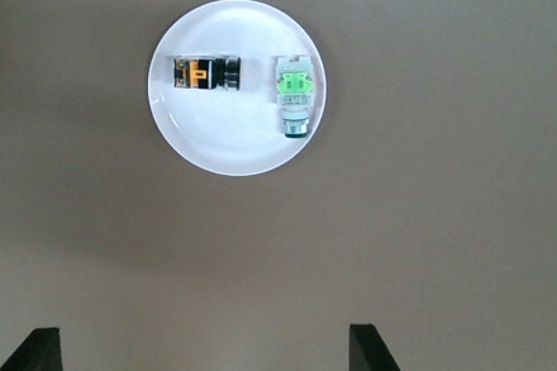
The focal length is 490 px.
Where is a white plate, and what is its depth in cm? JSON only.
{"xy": [227, 132], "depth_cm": 53.3}
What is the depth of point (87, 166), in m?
0.563
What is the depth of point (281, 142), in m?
0.527
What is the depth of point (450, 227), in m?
0.550
